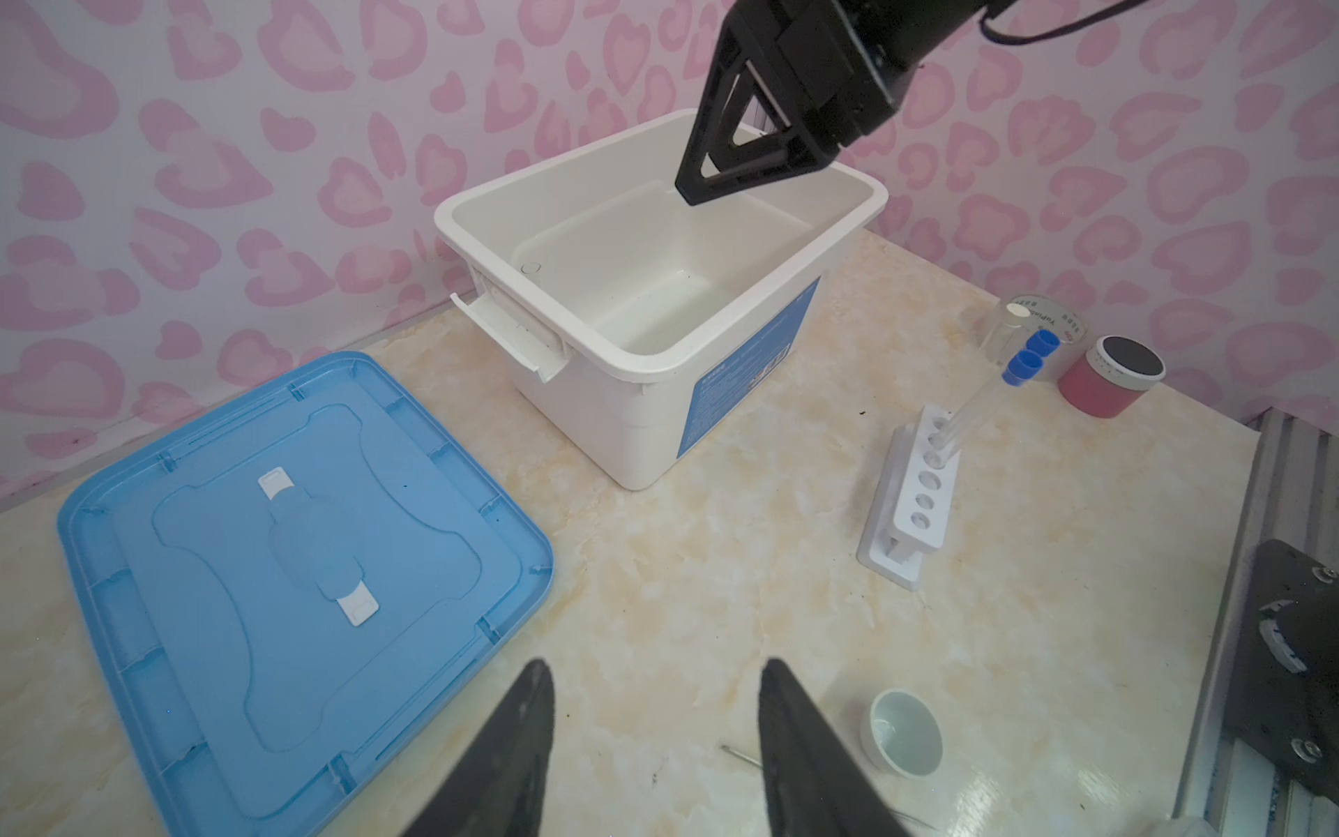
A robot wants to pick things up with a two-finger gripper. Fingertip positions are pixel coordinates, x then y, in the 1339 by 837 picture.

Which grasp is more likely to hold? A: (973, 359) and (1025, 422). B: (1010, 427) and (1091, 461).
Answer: A

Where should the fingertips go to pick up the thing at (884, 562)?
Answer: [[971, 382], [1029, 407]]

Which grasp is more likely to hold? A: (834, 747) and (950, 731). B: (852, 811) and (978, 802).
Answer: A

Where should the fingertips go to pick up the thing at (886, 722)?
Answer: [[863, 679], [918, 803]]

